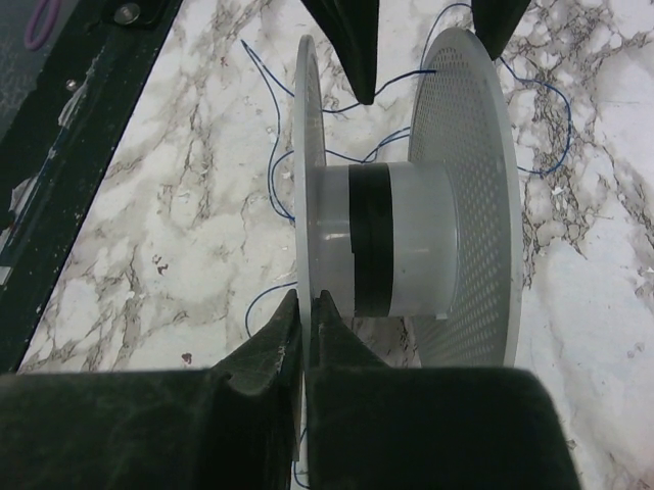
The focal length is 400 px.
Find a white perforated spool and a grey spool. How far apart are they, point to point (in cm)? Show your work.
White perforated spool: pixel (460, 128), depth ≈ 16.1 cm
Grey spool: pixel (455, 262), depth ≈ 17.1 cm
Gap across the image ≈ 5.5 cm
Depth gap = 17.1 − 16.1 = 1.0 cm
Total distance = √(gap across the image² + depth gap²) = √(5.5² + 1.0²) = 5.6 cm
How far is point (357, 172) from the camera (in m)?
0.19
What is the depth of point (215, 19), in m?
0.43
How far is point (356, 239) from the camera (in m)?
0.17
